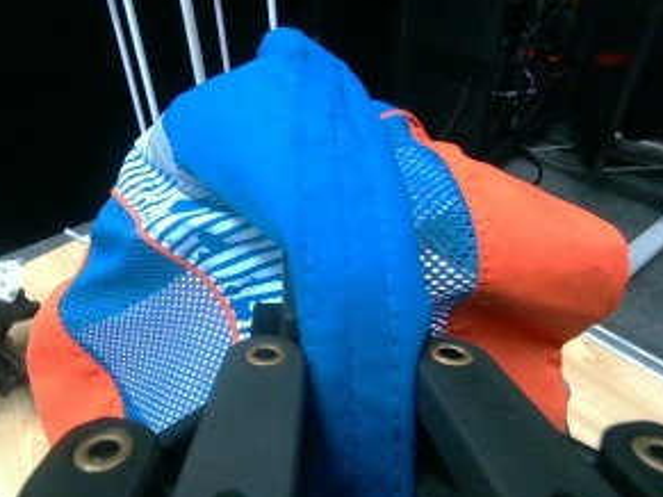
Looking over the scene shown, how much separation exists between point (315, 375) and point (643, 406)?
0.493 metres

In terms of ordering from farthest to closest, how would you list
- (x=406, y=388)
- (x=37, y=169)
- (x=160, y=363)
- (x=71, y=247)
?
(x=37, y=169) → (x=71, y=247) → (x=160, y=363) → (x=406, y=388)

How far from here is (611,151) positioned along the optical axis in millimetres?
2030

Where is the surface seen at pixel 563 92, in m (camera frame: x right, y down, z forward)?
(0.889, -0.604, 2.018)

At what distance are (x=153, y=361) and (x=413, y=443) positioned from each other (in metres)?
0.078

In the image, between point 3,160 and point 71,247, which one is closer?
point 71,247

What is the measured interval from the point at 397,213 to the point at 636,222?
6.158 feet

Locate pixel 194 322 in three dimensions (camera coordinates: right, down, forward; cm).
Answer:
(-3.5, 1.9, 12.5)

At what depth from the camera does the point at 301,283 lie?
3.19 inches

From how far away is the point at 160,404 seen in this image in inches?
4.67

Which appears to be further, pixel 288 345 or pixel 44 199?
pixel 44 199

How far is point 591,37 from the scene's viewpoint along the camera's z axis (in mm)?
1773

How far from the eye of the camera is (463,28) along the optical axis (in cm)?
163.9

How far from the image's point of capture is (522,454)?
2.21 inches

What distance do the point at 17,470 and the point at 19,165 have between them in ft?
4.371

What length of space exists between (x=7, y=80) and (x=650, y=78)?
2189mm

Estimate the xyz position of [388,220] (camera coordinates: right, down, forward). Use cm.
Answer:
(1.0, -0.5, 8.7)

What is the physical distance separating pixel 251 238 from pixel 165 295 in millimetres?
29

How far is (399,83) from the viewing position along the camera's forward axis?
75.17 inches

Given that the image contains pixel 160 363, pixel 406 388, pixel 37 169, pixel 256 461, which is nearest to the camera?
pixel 256 461

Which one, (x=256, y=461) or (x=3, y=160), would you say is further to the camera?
(x=3, y=160)

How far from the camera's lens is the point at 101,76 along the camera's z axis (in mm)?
1495

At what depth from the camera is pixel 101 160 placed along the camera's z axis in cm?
162.1
